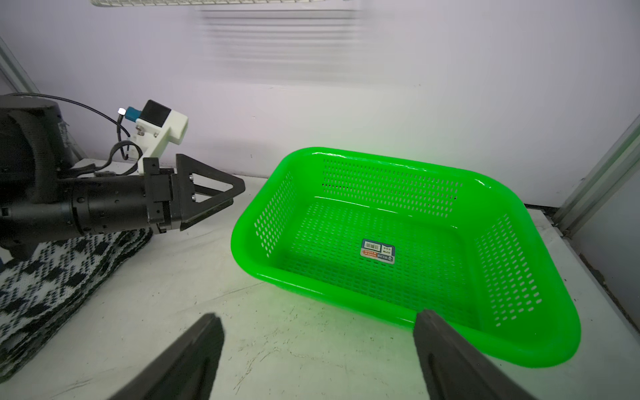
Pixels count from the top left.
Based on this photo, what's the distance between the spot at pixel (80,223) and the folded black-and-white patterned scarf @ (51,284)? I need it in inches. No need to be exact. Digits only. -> 7
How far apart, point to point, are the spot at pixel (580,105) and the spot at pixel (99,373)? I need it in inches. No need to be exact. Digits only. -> 30
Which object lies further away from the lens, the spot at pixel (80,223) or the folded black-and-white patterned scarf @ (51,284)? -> folded black-and-white patterned scarf @ (51,284)
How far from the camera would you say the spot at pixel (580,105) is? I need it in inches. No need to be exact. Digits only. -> 14
